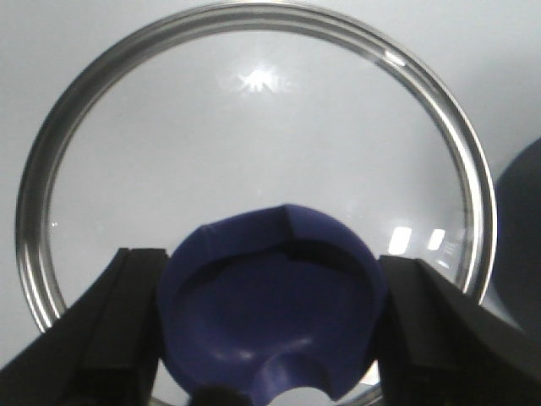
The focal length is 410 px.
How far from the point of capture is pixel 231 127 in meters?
0.276

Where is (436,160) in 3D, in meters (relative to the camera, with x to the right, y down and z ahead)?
(0.112, -0.016, 0.282)

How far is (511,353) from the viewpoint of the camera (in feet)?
0.225

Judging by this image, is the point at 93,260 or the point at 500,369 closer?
the point at 500,369

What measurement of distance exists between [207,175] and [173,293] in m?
0.192

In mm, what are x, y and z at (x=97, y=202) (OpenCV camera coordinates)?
(-113, 12, 271)

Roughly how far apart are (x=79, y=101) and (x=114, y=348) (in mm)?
105

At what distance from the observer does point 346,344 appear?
0.307ft

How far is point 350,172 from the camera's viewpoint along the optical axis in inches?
11.00

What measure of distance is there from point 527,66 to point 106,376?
0.315 m

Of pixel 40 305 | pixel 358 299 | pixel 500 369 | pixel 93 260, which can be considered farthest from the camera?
pixel 93 260

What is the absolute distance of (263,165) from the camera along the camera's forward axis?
27.7cm

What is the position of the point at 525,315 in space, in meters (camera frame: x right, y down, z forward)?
(0.149, 0.076, 0.244)

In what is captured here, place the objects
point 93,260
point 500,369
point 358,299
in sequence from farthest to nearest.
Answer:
point 93,260 > point 358,299 > point 500,369

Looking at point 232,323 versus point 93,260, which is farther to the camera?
point 93,260

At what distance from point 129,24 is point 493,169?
261 mm

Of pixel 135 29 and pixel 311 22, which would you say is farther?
pixel 135 29

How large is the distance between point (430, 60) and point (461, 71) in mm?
22

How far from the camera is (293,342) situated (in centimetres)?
9.6

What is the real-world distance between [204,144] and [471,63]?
0.188 meters

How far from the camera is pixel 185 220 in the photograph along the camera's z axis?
274 millimetres

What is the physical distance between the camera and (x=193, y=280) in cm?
9.0

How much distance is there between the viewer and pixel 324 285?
9.4cm
